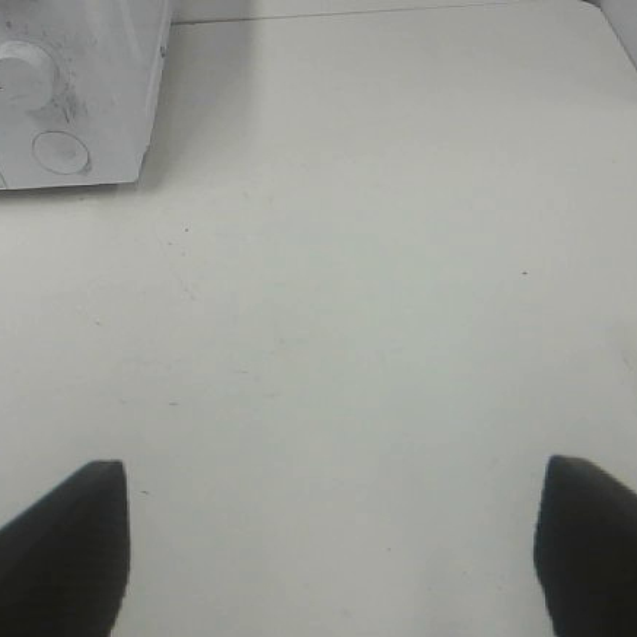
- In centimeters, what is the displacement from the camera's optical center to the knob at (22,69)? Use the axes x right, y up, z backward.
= [-18.0, 14.7, -42.5]
